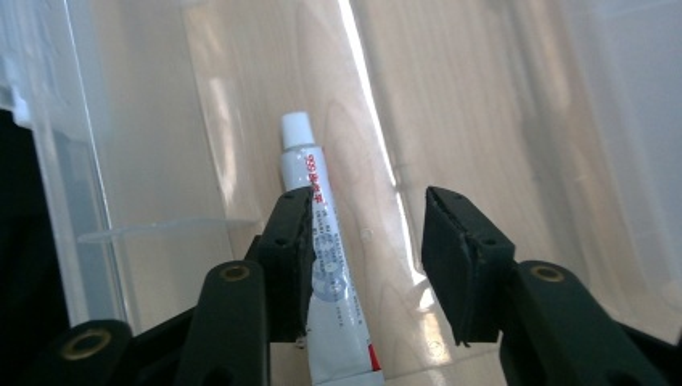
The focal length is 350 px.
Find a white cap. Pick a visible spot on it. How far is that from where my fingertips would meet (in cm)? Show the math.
Where the fingertips would meet: pixel (368, 213), depth ≈ 11.2 cm
White cap: pixel (296, 132), depth ≈ 16.9 cm
Forward = object depth − fingertip depth = 16.9 − 11.2 = 5.7 cm
Right of the fingertips ≈ -3.0 cm
Down from the fingertips ≈ -3.5 cm
Straight-line distance = √(forward² + right² + down²) = √(5.7² + (-3.0)² + (-3.5)²) = 7.3 cm
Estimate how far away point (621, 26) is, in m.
0.194
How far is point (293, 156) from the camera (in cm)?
16.4
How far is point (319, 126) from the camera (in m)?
0.184
